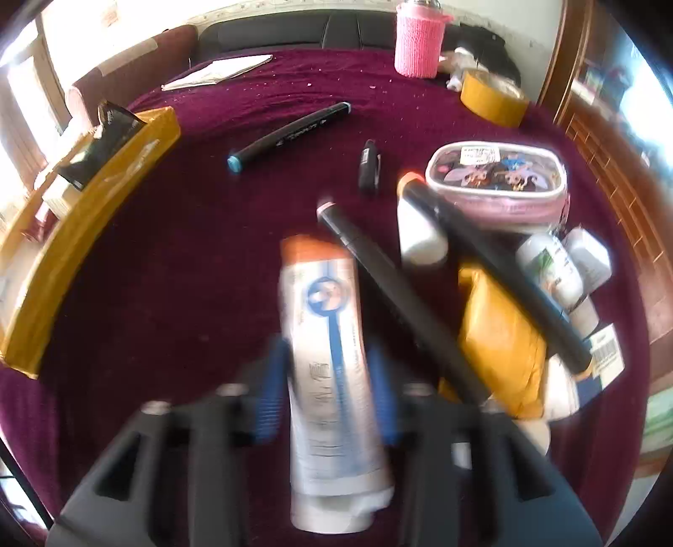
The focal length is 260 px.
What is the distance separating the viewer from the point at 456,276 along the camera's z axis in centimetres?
13.8

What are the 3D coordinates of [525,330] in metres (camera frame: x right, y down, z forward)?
(0.098, 0.027, 0.096)

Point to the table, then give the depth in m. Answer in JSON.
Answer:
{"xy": [177, 269], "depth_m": 0.149}

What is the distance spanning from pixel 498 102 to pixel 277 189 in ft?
1.042

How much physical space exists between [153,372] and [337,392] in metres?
0.105

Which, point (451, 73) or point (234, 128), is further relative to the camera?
point (451, 73)

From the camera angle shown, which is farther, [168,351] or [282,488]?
[168,351]

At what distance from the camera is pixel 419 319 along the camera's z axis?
108mm

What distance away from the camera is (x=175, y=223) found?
0.556 ft

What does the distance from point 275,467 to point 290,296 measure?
8.3 cm

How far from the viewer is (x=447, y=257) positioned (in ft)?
0.472

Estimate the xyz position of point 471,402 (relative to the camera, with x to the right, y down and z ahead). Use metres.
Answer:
(0.062, 0.053, 0.086)

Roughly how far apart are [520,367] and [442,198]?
9.3cm

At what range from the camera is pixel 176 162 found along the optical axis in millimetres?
211

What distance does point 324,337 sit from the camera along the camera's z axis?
0.344ft

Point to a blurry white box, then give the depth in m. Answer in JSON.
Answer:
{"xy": [332, 366], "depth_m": 0.099}

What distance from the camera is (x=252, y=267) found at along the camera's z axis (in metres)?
0.148

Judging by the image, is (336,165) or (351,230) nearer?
(351,230)

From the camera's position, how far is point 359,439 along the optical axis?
0.084 meters
